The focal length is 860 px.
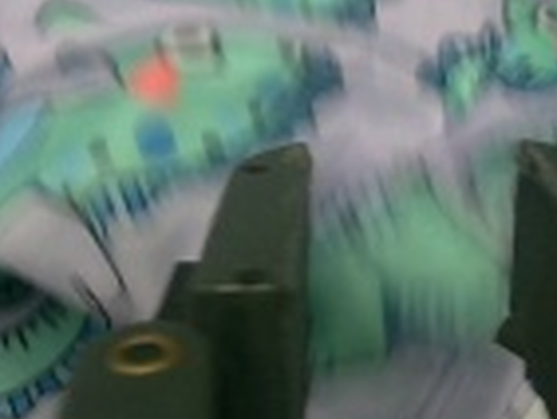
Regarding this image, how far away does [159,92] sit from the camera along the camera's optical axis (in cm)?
16.0

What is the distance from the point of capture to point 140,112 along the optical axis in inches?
6.21

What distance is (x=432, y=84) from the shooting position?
0.18 metres

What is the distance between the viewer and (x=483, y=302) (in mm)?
161

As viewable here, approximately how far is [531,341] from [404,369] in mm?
59

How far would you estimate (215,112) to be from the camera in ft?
0.52

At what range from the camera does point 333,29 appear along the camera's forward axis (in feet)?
0.60

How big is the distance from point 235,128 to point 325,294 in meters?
0.04

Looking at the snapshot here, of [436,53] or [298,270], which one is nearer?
[298,270]

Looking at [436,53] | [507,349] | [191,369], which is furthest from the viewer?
[436,53]

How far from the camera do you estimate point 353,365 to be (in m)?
0.16

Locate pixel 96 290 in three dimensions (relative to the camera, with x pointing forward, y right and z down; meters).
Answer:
(0.146, -0.030, 0.013)

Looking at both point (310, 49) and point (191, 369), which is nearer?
point (191, 369)

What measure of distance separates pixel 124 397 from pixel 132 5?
0.12 m

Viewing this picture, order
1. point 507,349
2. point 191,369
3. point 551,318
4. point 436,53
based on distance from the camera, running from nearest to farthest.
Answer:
point 191,369 → point 551,318 → point 507,349 → point 436,53

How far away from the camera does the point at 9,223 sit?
0.479 ft

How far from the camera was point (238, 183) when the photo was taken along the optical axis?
101 mm

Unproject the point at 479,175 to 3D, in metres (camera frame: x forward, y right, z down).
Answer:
(0.172, 0.041, -0.007)

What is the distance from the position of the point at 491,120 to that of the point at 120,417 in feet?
0.43

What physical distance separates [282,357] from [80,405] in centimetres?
2.0

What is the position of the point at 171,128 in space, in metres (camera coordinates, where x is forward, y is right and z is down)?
(0.157, -0.019, -0.015)

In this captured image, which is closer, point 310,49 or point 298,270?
point 298,270

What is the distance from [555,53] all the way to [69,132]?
11.0 cm
